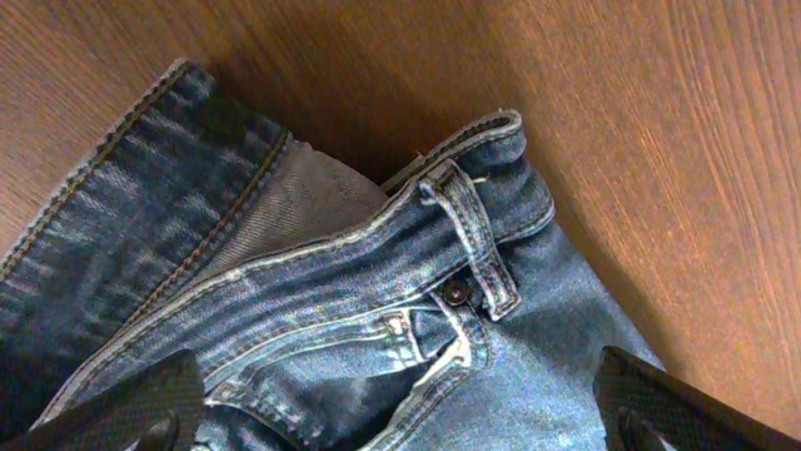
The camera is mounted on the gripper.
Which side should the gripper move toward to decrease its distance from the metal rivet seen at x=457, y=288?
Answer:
Right
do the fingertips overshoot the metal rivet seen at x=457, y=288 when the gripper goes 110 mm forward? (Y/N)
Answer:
Y
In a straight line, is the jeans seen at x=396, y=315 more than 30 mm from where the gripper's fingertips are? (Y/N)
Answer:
Y
